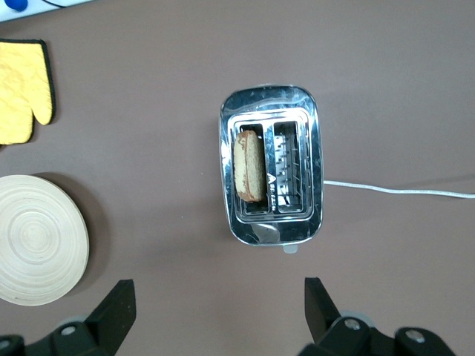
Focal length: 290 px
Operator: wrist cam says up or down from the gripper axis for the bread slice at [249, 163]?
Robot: up
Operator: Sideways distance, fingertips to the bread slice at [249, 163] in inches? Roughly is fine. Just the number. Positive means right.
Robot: +1
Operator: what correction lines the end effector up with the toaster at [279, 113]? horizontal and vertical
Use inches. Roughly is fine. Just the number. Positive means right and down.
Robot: +3, -5
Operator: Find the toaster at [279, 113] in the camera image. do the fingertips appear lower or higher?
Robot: lower
